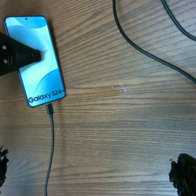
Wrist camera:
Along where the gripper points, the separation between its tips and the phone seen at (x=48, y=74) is 24.5 cm.
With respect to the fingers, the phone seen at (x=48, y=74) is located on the left.
